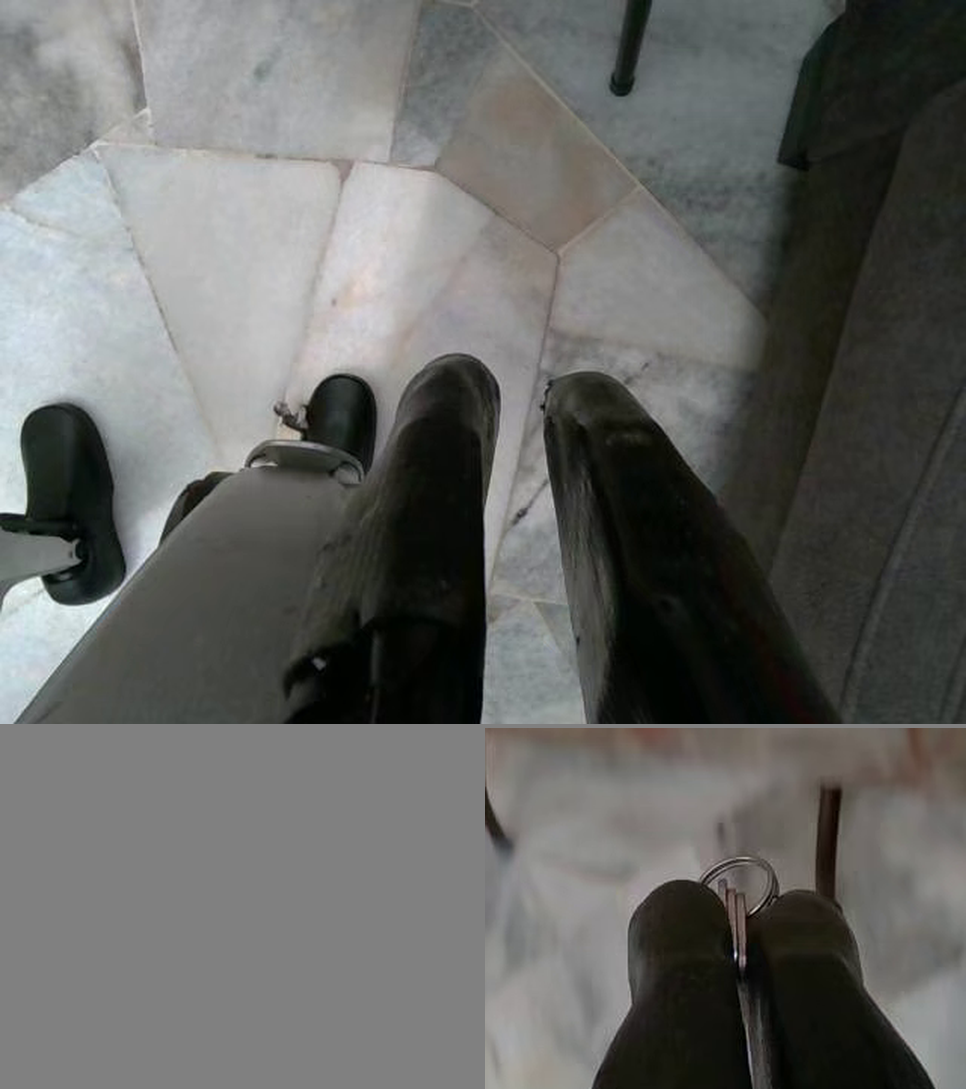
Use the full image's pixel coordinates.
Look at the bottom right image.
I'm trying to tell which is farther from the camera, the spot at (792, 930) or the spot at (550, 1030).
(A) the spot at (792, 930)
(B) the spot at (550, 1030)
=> B
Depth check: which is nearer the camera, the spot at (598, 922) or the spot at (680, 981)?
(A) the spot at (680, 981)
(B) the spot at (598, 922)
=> A
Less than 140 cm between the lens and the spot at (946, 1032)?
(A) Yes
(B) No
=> A
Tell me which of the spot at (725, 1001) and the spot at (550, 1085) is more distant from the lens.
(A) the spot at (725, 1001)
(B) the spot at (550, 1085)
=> B
